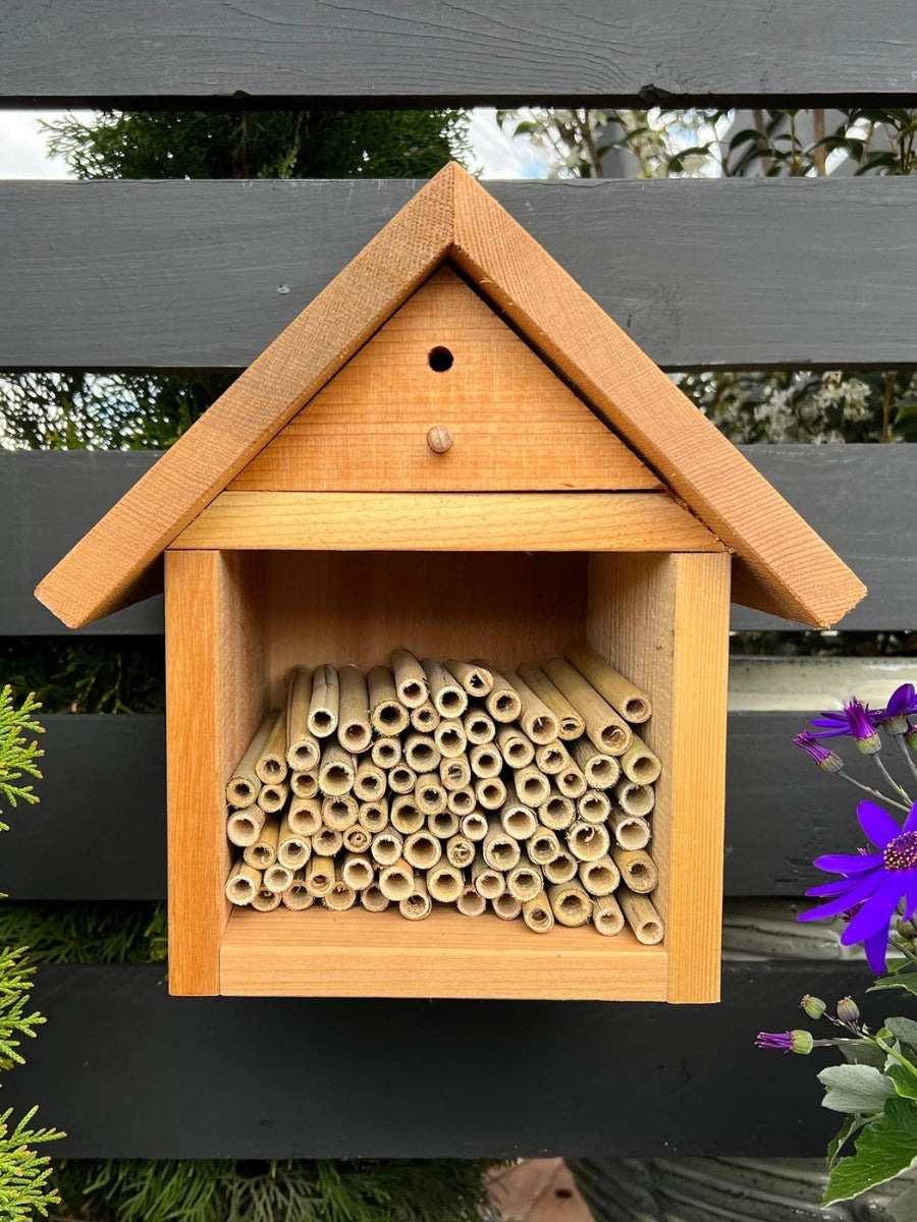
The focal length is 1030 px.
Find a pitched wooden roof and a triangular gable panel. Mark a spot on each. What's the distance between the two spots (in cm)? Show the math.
Pitched wooden roof: pixel (549, 330), depth ≈ 34.0 cm
Triangular gable panel: pixel (456, 397), depth ≈ 36.5 cm
Gap in the image plane ≈ 3.5 cm
Depth gap = 36.5 − 34.0 = 2.5 cm
Total distance = √(gap in the image plane² + depth gap²) = √(3.5² + 2.5²) = 4.3 cm
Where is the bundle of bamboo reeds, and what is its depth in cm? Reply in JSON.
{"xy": [453, 792], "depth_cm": 38.5}
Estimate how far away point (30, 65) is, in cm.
51.8
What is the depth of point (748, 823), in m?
0.542
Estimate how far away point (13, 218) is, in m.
0.523
